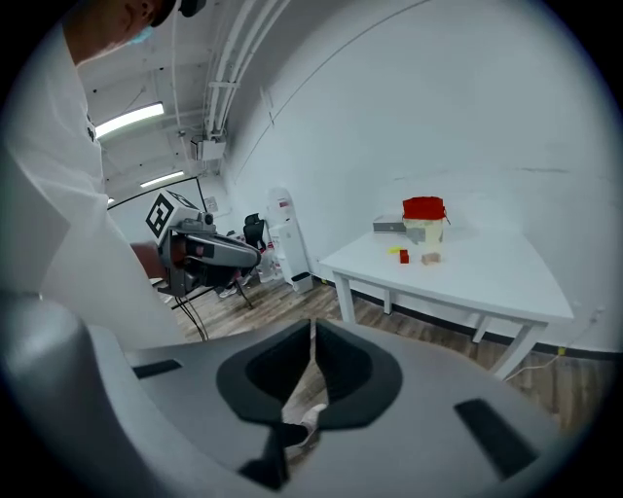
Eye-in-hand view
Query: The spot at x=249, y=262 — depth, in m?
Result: 0.195 meters.
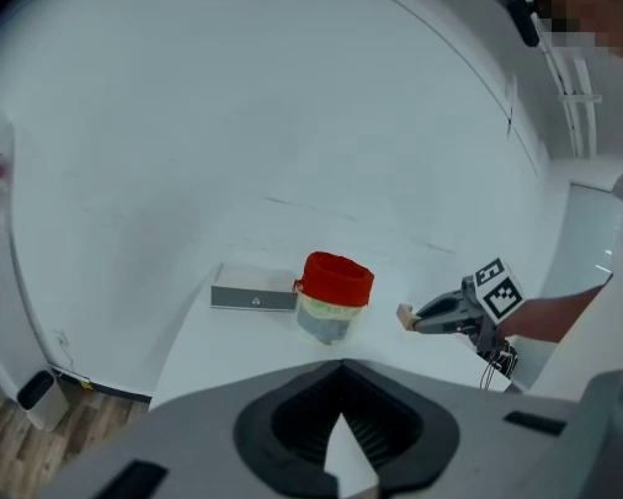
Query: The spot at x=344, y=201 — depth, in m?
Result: 0.631 meters.
